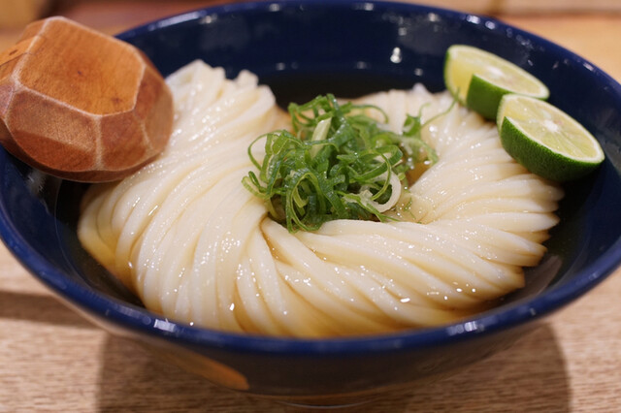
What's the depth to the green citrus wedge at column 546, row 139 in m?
0.276
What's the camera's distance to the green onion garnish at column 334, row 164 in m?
0.282
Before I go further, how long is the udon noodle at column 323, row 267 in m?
0.150
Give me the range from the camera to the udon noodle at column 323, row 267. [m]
0.252
